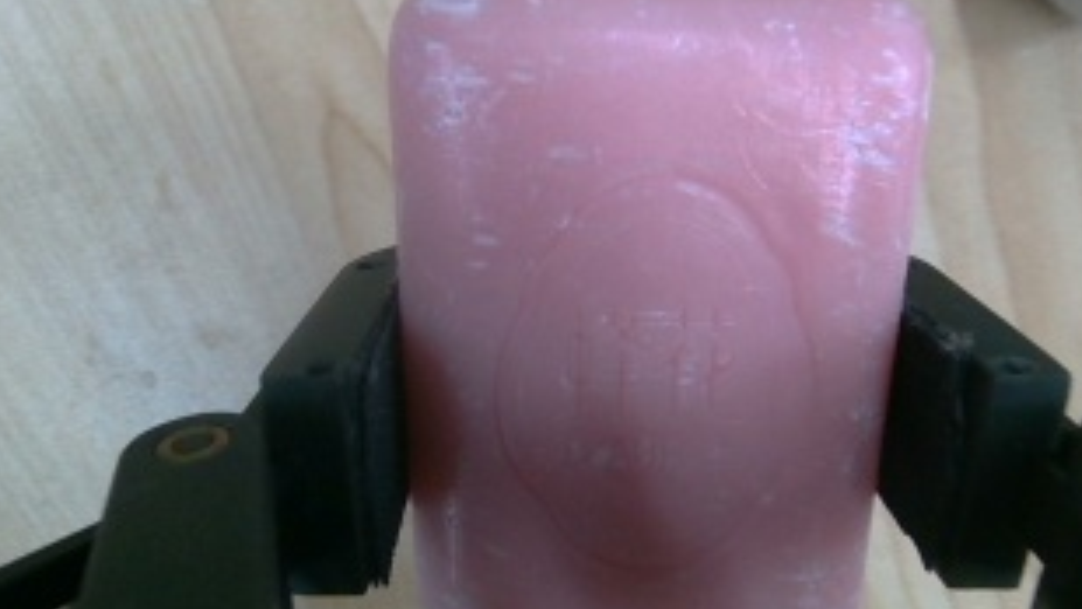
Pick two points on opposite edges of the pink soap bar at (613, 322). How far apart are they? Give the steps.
Actual size ~ 4.5 cm
Endpoints: (404, 322), (894, 322)
Size in the image = 894 - 404 = 490 px
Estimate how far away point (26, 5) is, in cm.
12.2
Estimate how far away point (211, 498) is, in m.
0.058
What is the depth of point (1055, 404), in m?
0.064
